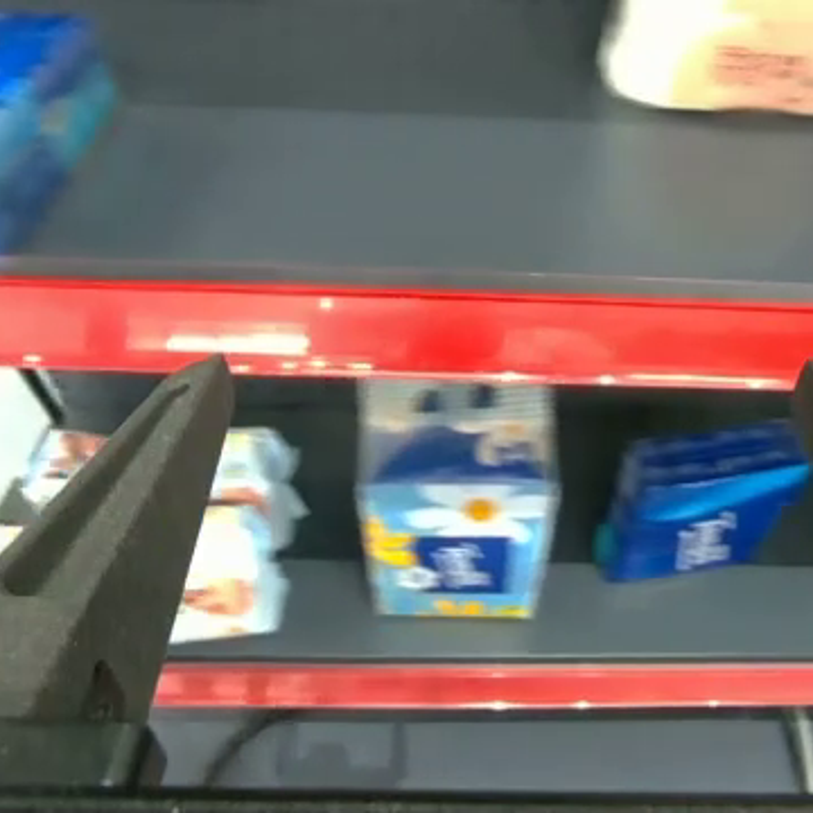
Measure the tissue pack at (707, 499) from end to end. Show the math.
Real size: about 16.0 cm
Opposite edges: (611, 514), (800, 486)
Size in pixels = sqrt((800 - 611)^2 + (514 - 486)^2) = 191 px
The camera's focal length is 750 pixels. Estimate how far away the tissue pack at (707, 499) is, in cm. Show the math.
Distance = focal length * real size / size in pixels = 750 * 16.0 / 191 = 62.8 cm
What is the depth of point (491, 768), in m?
0.966
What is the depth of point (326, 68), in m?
0.464
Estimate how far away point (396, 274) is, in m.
0.331
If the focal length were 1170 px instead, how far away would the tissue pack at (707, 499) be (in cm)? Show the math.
Distance = focal length * real size / size in pixels = 1170 * 16.0 / 191 = 98.0 cm
